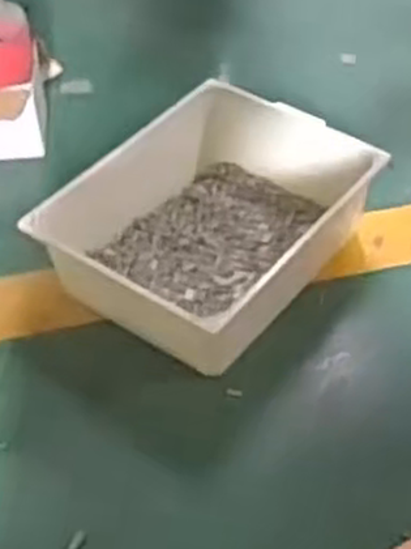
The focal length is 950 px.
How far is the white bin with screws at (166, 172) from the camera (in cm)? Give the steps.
Opposite edges: (102, 317), (308, 113)
True size ~ 35.5 cm
Size in the image = sqrt((308 - 102)**2 + (317 - 113)**2) = 290 px
Distance = focal length * true size / size in the image = 950 * 35.5 / 290 = 116.3 cm
